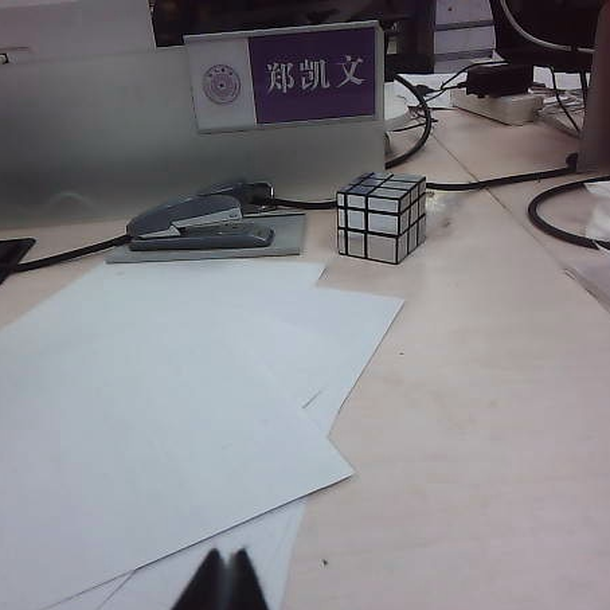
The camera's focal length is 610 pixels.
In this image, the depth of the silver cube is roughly 497 mm.
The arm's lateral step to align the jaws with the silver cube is 80 mm to the right.
